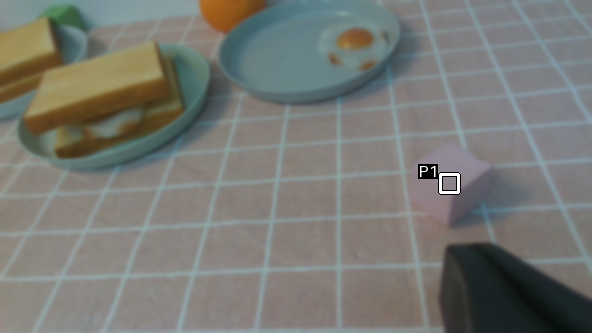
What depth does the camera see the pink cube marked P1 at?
About 25.2 cm
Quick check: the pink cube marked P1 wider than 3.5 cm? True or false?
True
